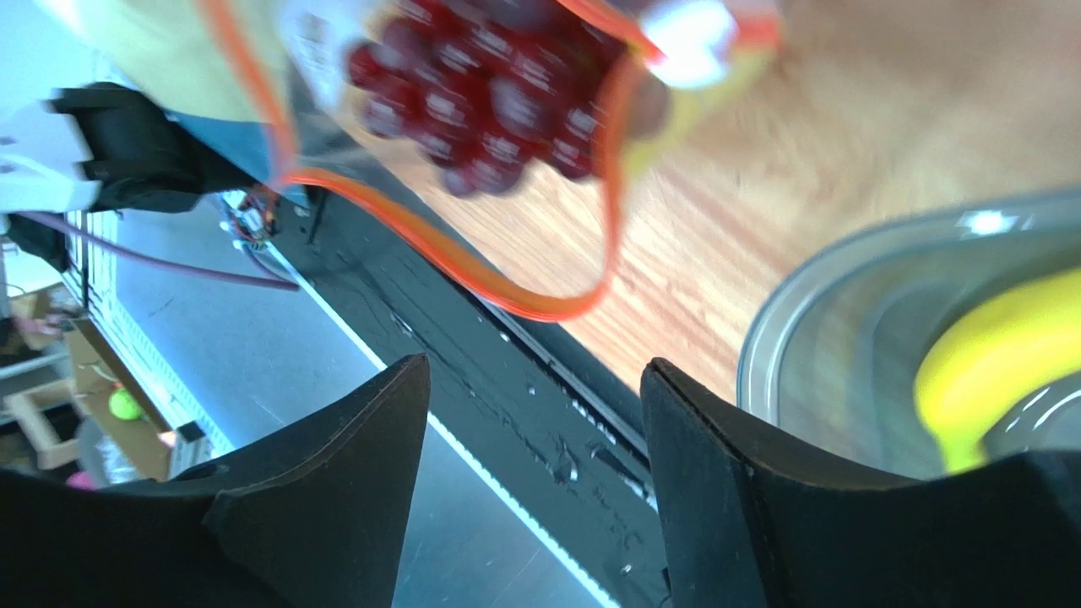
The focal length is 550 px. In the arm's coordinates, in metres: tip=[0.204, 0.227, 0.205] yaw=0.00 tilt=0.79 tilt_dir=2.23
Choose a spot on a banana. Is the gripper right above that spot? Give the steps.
Banana: pixel (1007, 349)
Spot straight below the gripper: (715, 251)
Error right in the picture: about 0.126 m
Error up in the picture: about -0.021 m
Picture right, in the arm's axes = (cos(yaw), sin(yaw)) = (cos(0.00), sin(0.00)) = (1.000, 0.000)
Picture up, in the arm's axes = (-sin(yaw), cos(yaw)) = (0.000, 1.000)
Move = error right * picture right + error up * picture up = 0.126 * (1.000, 0.000) + (-0.021) * (0.000, 1.000) = (0.126, -0.021) m
Goal = tip + move = (0.204, 0.227) + (0.126, -0.021) = (0.330, 0.206) m
Distance to move = sqrt(0.126^2 + (-0.021)^2) = 0.128 m
Lined up (within 0.02 m)? 0.128 >= 0.02, so no
